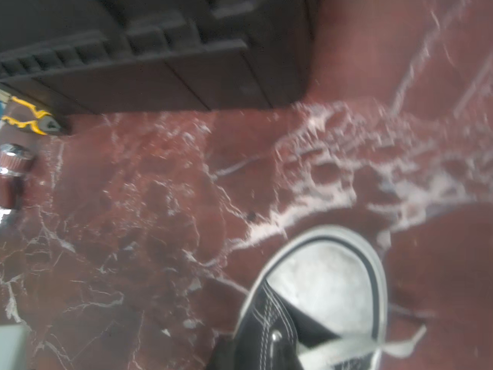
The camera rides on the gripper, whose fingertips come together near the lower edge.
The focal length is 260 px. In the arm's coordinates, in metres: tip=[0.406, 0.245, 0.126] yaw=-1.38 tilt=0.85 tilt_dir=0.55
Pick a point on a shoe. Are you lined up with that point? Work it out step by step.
Shoe: pixel (314, 308)
Going straight down, the gripper lands at: (294, 328)
Offset right in the picture ≈ 0.013 m
Offset up in the picture ≈ 0.012 m
Picture right, in the arm's axes = (cos(yaw), sin(yaw)) = (cos(-1.38), sin(-1.38)) = (0.190, -0.982)
Picture up, in the arm's axes = (-sin(yaw), cos(yaw)) = (0.982, 0.190)
Move = offset right × picture right + offset up × picture up = 0.013 × (0.190, -0.982) + 0.012 × (0.982, 0.190) = (0.014, -0.010) m
New position = tip + move = (0.406, 0.245) + (0.014, -0.010) = (0.420, 0.235) m
Length of the move = √(0.014² + (-0.010)²) = 0.017 m
Lined up (within 0.02 m)? 0.017 < 0.02, so yes
